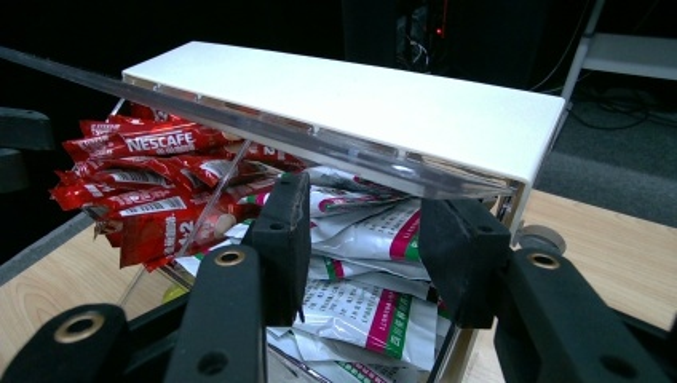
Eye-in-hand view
**Question:** Need depth of the spot at 312,359 from the camera. In mm, please. Just the number.
**Answer:** 128

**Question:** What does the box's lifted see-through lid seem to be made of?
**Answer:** Clear plastic

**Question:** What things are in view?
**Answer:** A clear box with a white top, red and white sachets, a wooden table and black gripper fingers are in view.

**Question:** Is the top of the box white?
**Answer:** Yes, the top of the box is white.

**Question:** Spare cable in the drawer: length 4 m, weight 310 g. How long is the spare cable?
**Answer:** The spare cable is 4 m long.

